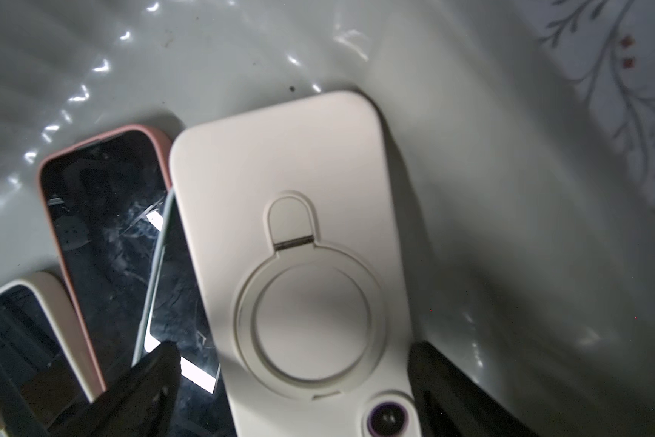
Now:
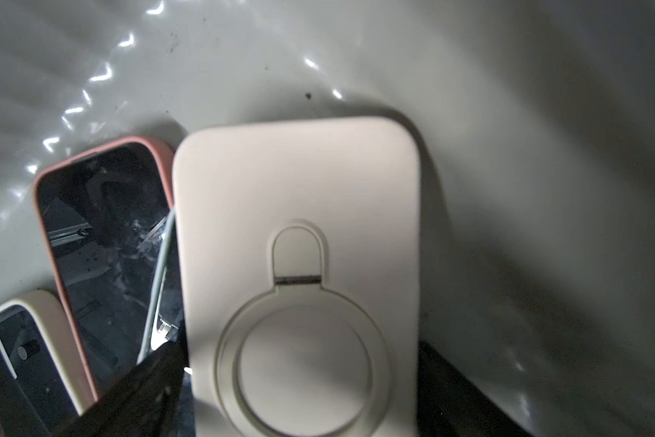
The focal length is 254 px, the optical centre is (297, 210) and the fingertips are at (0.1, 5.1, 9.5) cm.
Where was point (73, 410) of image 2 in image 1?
[76, 383]
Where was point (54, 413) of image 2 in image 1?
[56, 386]
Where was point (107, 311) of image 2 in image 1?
[108, 286]
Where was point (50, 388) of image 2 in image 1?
[51, 363]
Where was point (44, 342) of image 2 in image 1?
[47, 319]
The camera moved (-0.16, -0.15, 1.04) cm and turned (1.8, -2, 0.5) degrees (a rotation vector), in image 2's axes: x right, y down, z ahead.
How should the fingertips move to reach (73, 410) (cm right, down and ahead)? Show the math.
Match in image 1: (76, 383)
Lens distortion: small
With the camera's turn undone = (76, 383) rotated by (-1.8, 2, -0.5) degrees = (88, 392)
Disparity in y = 392 − 410 = -18 px
Pixels from centre = 392 − 210 = 182 px
Depth = (focal length × move down − pixels from centre × move ahead) / disparity = (254 × (-0.15) − 182 × 1.04) / (-18) = (-38.1 − 189.28) / (-18) = -227.38 / (-18) = 12.6 cm
Right of the camera ≈ -11.1 cm
Down from the camera ≈ 9.3 cm
Offset = (right, down, depth) − fingertips = (-11.1, 9.3, 12.6) − (0.1, 5.1, 9.5) = (-11.2, 4.2, 3.1) cm
Is that point where the fingertips would close? no
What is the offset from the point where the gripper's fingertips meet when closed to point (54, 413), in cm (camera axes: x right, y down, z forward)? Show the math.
Match in image 1: (56, 386)
Lens distortion: small, but non-square pixels can throw off triangulation
Depth ≈ 13.3 cm
Right of the camera ≈ -12.7 cm
Down from the camera ≈ 9.9 cm
Offset = (right, down, depth) − fingertips = (-12.7, 9.9, 13.3) − (0.1, 5.1, 9.5) = (-12.8, 4.8, 3.8) cm
Is that point where the fingertips would close? no
